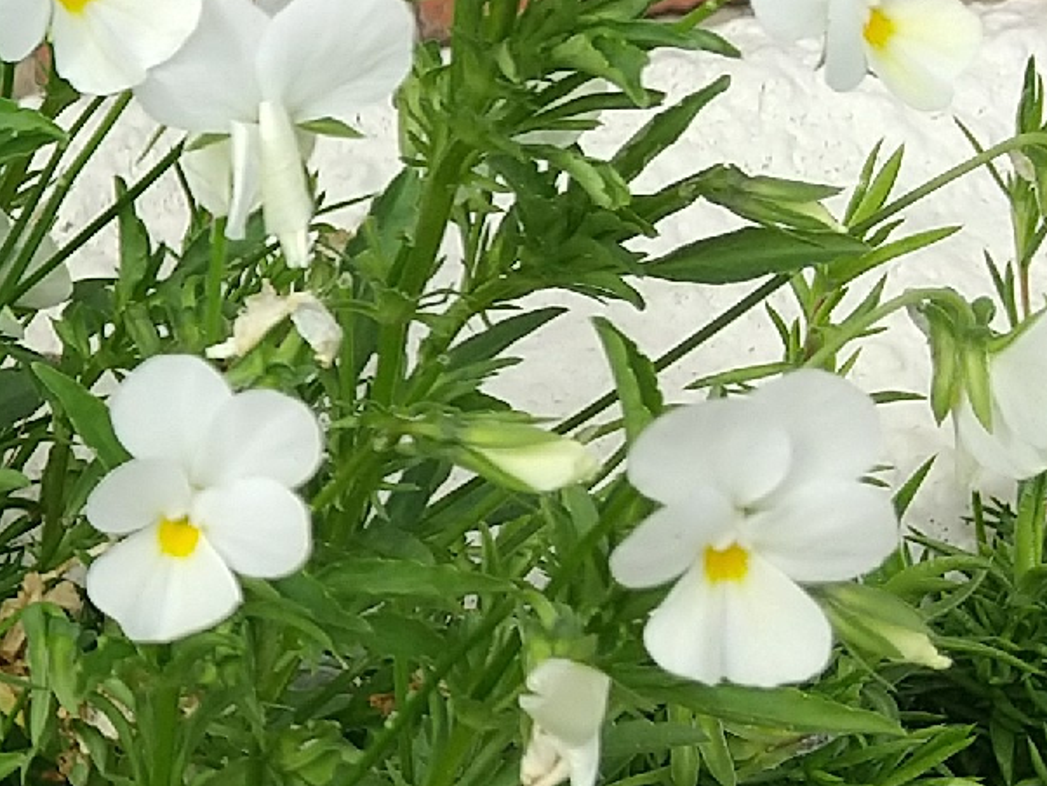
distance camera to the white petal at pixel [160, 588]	42 cm
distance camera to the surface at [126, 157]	75 cm
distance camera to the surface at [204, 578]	42 cm
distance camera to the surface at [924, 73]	45 cm
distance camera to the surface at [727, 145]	77 cm
